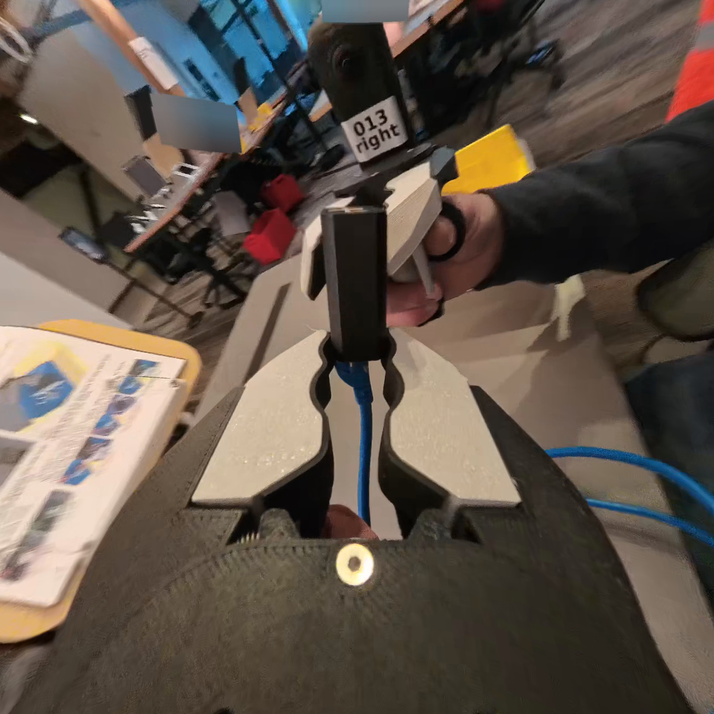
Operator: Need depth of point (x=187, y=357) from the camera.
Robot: 45.0 cm.
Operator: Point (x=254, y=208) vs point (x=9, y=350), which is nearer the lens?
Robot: Point (x=9, y=350).
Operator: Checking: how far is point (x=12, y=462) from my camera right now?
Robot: 33.9 cm.
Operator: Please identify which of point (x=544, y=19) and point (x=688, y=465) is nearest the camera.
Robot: Point (x=688, y=465).
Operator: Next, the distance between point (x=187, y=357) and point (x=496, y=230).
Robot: 43.4 cm.
